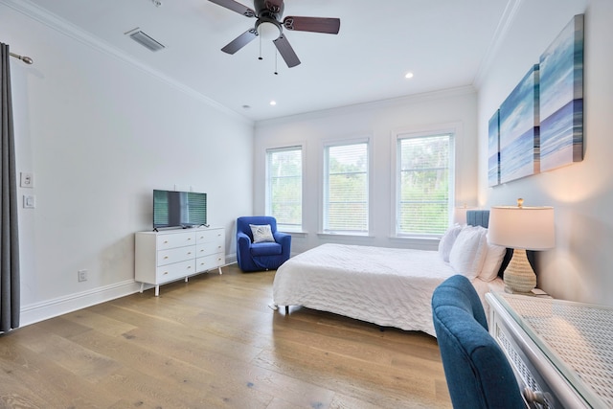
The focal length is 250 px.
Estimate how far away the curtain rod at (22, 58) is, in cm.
232.3
